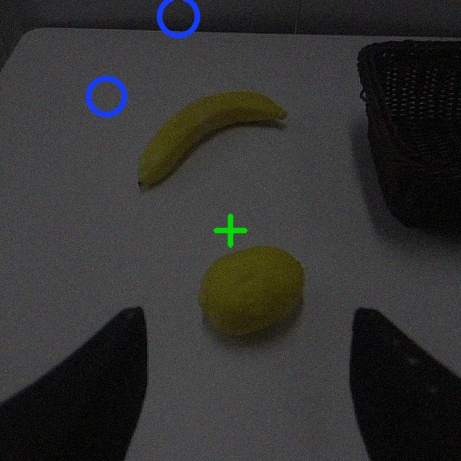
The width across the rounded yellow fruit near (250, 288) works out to 8.2 cm.
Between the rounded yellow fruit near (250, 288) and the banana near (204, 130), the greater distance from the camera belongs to the banana.
